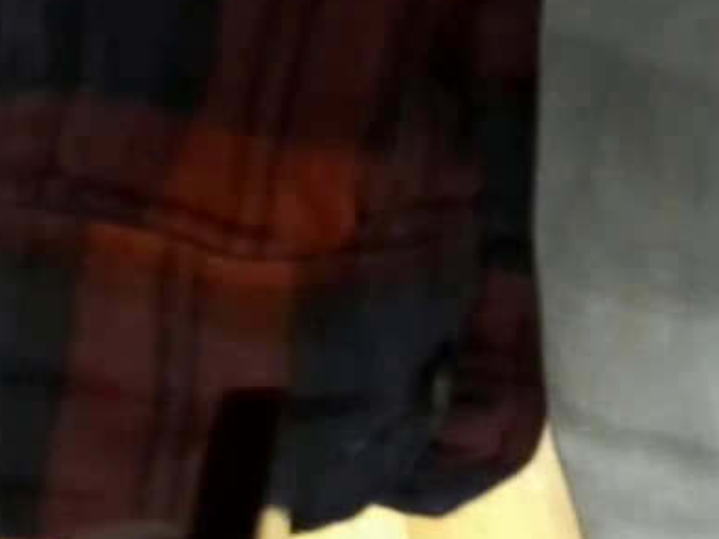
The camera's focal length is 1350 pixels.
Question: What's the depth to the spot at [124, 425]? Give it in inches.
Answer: Depth: 8.9 inches.

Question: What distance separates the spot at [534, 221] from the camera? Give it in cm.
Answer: The spot at [534, 221] sits about 23.0 centimeters away.

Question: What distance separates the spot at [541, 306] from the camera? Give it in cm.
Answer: Close to 21.9 centimeters.

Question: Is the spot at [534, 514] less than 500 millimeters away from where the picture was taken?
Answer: Yep.

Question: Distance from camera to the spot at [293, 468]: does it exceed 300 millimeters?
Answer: Nope.

